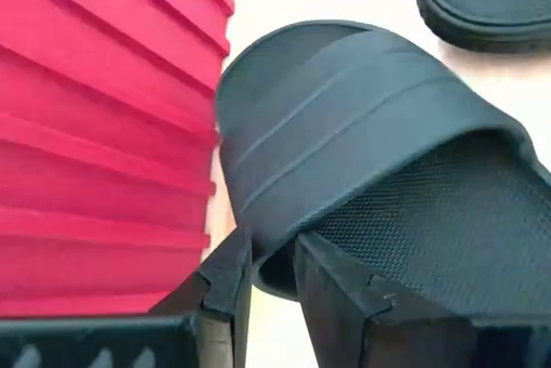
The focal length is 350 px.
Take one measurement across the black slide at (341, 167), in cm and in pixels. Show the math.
True size: about 11.0 cm
Opposite edges: (224, 167), (543, 167)
Size in pixels = 543 - 224 = 319 px
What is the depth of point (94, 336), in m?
0.035
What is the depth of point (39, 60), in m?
0.132
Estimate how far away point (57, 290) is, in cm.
13.7
